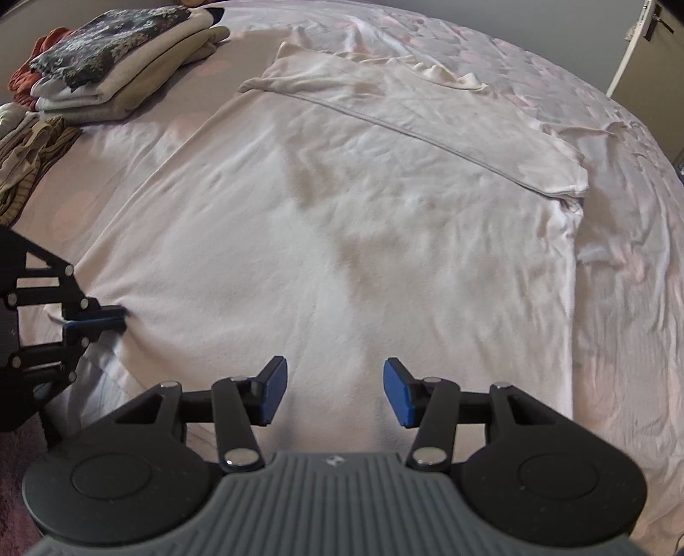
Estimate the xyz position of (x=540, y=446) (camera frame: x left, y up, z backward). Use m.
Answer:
(-0.044, -0.034, -0.053)

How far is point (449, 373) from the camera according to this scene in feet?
0.699

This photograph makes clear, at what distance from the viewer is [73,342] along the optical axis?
0.169 meters

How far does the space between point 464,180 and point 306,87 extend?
237 millimetres

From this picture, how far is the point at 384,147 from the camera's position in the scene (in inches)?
12.85

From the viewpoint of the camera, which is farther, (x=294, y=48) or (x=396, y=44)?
(x=396, y=44)

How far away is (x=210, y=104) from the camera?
36.4 cm

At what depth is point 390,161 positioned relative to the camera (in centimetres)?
31.5

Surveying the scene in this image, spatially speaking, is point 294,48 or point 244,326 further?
point 294,48

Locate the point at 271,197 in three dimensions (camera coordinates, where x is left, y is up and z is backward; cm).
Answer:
(5.9, 8.2, -28.1)

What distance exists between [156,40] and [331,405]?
1.899 feet

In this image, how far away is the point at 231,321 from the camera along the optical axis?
0.746ft

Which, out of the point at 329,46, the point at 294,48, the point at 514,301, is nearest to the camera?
the point at 514,301

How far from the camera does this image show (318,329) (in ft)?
0.741

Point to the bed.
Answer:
(633,180)

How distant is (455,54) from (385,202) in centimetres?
53.9

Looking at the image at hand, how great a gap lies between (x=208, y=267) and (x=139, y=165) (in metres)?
0.193

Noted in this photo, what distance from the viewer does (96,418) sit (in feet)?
0.632
